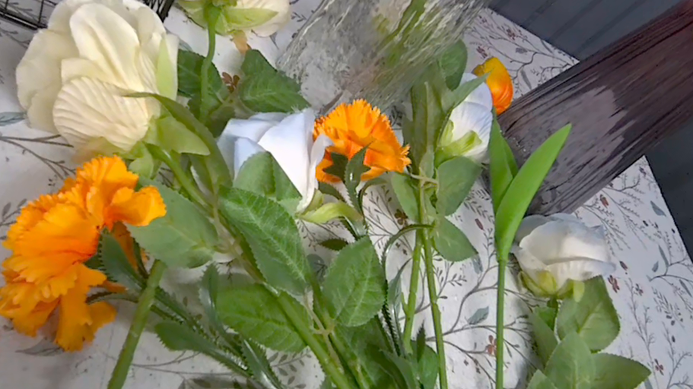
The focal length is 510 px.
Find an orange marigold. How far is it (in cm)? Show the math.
Pixel: (60, 226)
Endpoints: (33, 334), (117, 157)
Size in the image = sqrt((117 - 33)^2 + (334 - 157)^2) = 196 px
Actual size: about 7.2 cm
Distance from the camera = focal length * actual size / size in the image = 510 * 7.2 / 196 = 18.7 cm
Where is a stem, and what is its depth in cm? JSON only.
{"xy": [156, 270], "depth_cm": 21.5}
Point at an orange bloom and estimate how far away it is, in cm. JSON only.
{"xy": [354, 124], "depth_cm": 30.5}
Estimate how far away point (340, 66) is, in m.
0.31
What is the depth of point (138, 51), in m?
0.22
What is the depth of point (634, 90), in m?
0.36
